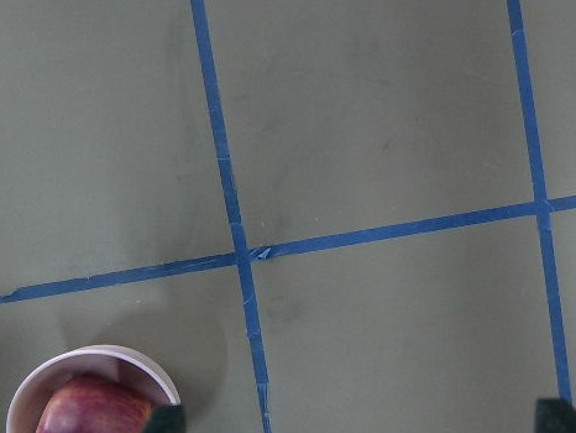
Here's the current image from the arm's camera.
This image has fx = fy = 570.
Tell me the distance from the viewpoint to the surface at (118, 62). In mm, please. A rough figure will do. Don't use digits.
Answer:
four hundred thirty-two millimetres
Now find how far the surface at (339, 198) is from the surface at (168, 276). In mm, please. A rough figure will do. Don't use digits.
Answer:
one hundred forty-four millimetres
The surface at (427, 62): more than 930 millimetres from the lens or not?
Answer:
no
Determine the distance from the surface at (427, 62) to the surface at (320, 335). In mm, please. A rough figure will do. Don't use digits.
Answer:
two hundred twenty-six millimetres
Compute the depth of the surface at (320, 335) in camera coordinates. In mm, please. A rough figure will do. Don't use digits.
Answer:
four hundred forty-nine millimetres
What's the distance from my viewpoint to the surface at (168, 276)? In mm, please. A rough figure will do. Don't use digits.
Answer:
four hundred forty-six millimetres
